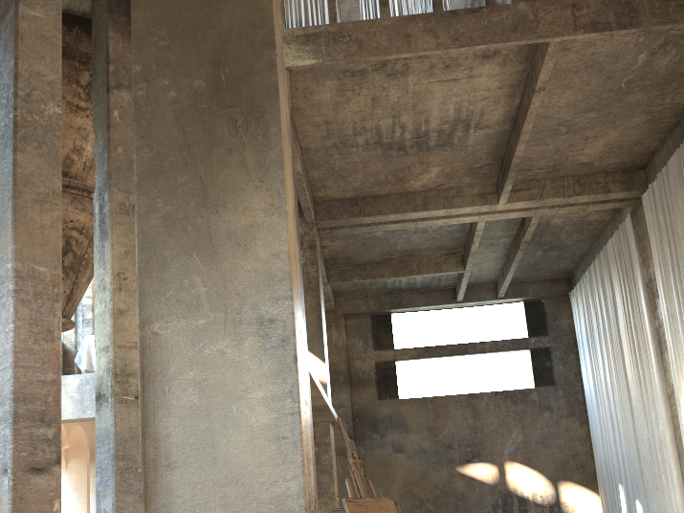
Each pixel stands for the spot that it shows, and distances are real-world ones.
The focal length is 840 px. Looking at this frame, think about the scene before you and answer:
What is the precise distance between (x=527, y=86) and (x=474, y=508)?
1632 centimetres

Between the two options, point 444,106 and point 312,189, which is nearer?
point 444,106

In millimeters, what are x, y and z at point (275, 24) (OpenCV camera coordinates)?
(-502, -1720, 6439)

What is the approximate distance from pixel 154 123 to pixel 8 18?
3.85 ft

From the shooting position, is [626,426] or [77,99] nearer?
[77,99]

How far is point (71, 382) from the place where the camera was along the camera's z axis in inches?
516

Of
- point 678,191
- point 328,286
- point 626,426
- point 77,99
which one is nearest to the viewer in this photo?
point 77,99

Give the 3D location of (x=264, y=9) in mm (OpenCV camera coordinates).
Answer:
(-583, -1843, 6480)

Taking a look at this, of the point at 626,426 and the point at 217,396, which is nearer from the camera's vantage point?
the point at 217,396

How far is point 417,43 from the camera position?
14.1 m

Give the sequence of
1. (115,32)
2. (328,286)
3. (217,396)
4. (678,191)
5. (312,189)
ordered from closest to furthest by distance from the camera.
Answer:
(217,396) < (115,32) < (678,191) < (312,189) < (328,286)

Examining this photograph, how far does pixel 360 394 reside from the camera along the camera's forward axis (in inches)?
1147

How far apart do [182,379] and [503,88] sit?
1242 centimetres

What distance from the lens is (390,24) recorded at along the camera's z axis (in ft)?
46.8

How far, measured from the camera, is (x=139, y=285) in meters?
5.86

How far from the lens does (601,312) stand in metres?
25.2

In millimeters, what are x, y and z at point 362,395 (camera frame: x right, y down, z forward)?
(704, 4868, 29119)

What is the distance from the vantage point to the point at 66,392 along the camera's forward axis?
13.1 m

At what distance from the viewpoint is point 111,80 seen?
7652mm

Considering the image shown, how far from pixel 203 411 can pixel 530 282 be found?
25.3m

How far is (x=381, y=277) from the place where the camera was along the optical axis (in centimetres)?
2617

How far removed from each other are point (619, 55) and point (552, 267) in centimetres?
1332

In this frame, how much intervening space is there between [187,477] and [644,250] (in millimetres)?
18214
